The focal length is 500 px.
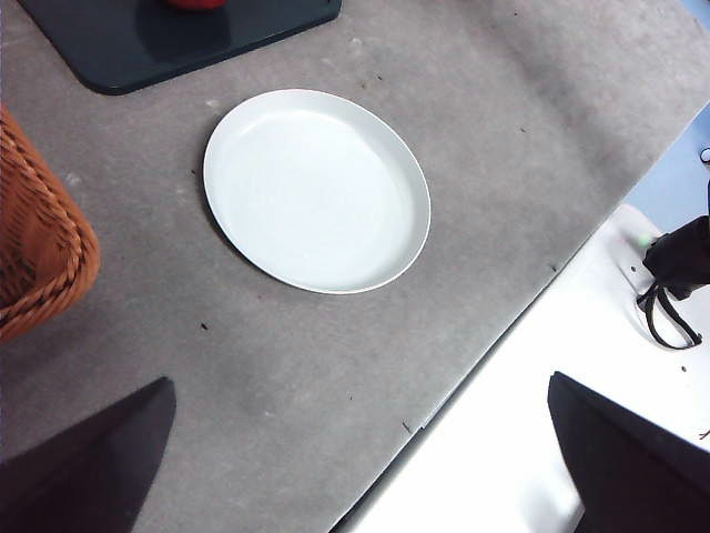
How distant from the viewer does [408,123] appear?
0.491 meters

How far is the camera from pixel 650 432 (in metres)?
0.091

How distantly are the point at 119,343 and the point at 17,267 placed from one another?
75 millimetres

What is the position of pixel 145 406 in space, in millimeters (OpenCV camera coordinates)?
(-46, 29, 107)

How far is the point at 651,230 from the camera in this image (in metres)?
0.563

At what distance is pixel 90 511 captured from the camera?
0.091 metres

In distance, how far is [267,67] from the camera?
0.454 metres

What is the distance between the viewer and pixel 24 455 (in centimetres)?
8.6

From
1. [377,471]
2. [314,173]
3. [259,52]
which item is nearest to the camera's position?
[377,471]

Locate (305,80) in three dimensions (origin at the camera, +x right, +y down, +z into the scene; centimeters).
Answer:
(-5.3, -17.2, 46.4)

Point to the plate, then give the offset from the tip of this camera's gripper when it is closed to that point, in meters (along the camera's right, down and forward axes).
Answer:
(316, 189), offset (-0.040, -0.094, 0.293)

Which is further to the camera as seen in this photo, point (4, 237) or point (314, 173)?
point (314, 173)

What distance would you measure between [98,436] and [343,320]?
0.291 m

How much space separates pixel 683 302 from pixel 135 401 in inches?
22.56

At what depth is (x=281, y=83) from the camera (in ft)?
1.482

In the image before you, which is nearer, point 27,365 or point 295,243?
point 27,365

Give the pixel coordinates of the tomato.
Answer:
(198,6)

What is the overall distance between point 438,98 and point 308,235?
230mm

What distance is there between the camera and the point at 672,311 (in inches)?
20.45
